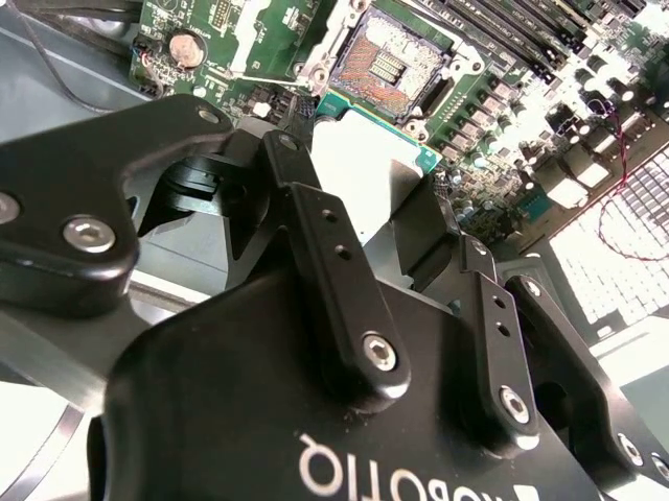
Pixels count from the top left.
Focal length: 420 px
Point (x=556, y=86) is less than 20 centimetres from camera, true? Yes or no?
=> no
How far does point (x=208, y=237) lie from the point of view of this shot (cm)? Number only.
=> 22.1
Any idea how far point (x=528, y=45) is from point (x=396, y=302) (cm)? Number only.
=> 22.3
